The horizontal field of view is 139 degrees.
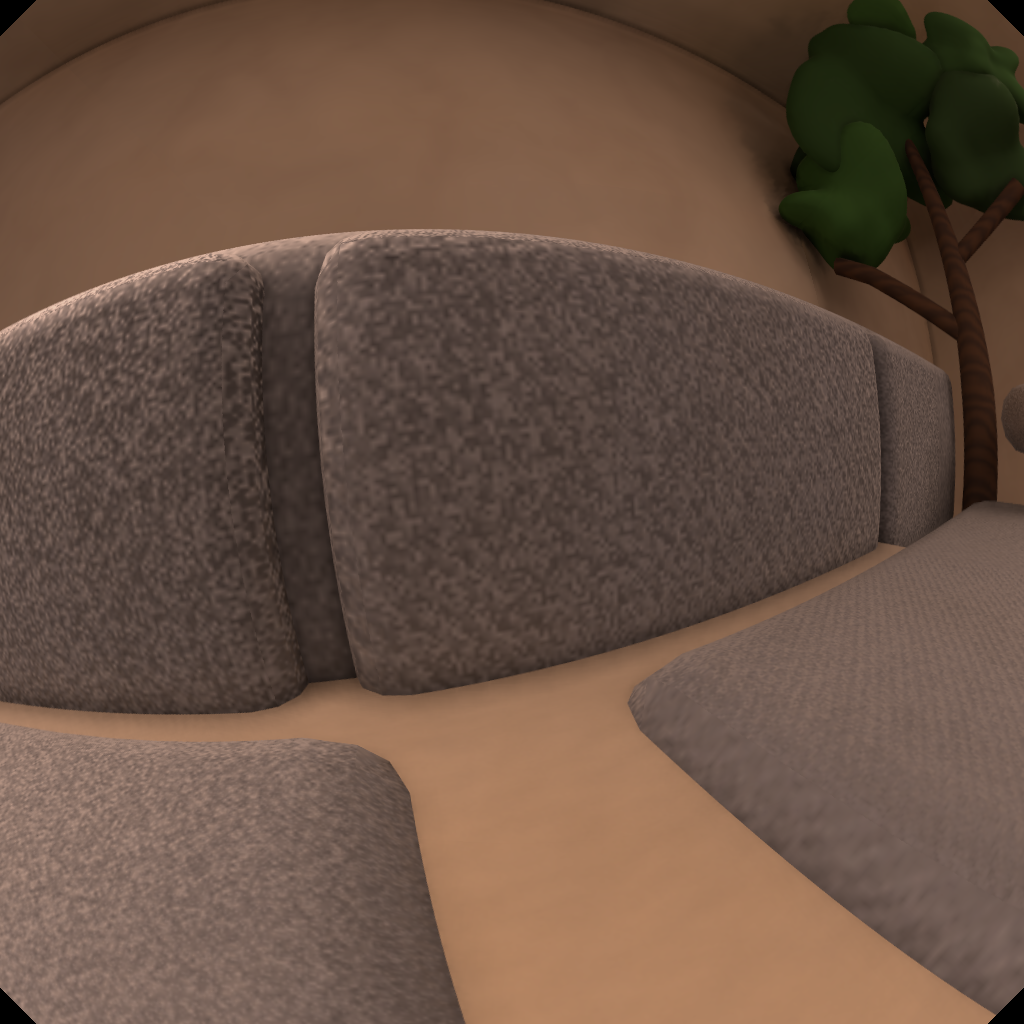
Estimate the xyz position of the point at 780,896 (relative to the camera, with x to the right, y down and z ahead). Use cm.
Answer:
(12.8, 18.4, 11.0)

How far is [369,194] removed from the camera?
0.684 metres

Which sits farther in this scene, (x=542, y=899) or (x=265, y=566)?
(x=265, y=566)

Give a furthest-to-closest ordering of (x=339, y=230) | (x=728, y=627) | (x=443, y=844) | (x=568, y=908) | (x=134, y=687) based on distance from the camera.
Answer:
(x=339, y=230)
(x=728, y=627)
(x=134, y=687)
(x=443, y=844)
(x=568, y=908)

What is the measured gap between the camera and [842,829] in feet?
0.392

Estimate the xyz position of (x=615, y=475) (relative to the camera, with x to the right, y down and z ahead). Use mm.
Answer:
(98, -34, 389)

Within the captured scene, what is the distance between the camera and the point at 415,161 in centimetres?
69.8

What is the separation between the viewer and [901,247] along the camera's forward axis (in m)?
1.438

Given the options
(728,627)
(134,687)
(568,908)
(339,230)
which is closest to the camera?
(568,908)

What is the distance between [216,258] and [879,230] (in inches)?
66.54

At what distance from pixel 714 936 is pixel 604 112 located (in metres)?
1.531

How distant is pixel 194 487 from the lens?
27.7cm

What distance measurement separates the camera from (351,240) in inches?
12.00

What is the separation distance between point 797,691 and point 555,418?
29.4cm

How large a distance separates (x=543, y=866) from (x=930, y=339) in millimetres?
3290

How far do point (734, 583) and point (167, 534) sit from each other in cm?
59.4

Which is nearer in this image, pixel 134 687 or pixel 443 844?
pixel 443 844

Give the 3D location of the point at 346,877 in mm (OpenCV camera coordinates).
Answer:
(-75, 166, 130)

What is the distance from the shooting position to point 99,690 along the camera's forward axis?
251 millimetres

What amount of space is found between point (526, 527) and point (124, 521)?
1.203 ft

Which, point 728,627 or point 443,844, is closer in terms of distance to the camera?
point 443,844

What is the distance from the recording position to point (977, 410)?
0.640 metres

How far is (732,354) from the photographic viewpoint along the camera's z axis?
0.422 meters
